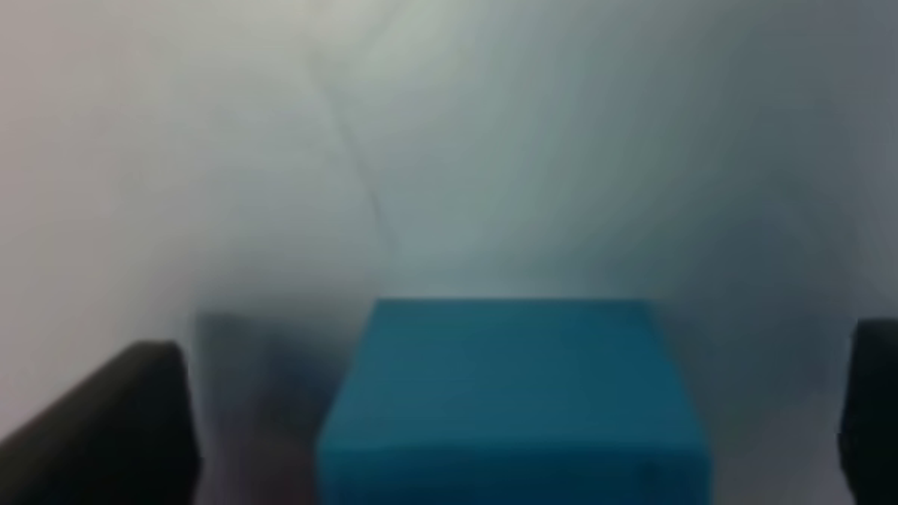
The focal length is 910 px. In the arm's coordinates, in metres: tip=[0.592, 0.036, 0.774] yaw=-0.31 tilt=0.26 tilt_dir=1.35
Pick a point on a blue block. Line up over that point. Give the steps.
Blue block: at (513, 399)
Going straight down, the gripper lands at: (497, 374)
Error right in the image ~ 0.002 m
Error up in the image ~ 0.005 m (as if seen from straight overhead; perspective puts the point's pixel below the landing spot)
Image right, in the arm's axes = (cos(yaw), sin(yaw)) = (cos(-0.31), sin(-0.31)) = (0.952, -0.305)
Image up, in the arm's axes = (-sin(yaw), cos(yaw)) = (0.305, 0.952)
Move = error right * image right + error up * image up = 0.002 * (0.952, -0.305) + 0.005 * (0.305, 0.952) = (0.003, 0.004) m
New position = tip + move = (0.592, 0.036) + (0.003, 0.004) = (0.595, 0.040) m
Distance to move = sqrt(0.003**2 + 0.004**2) = 0.005 m
Lined up already (within 0.02 m)? 0.005 < 0.02, so yes
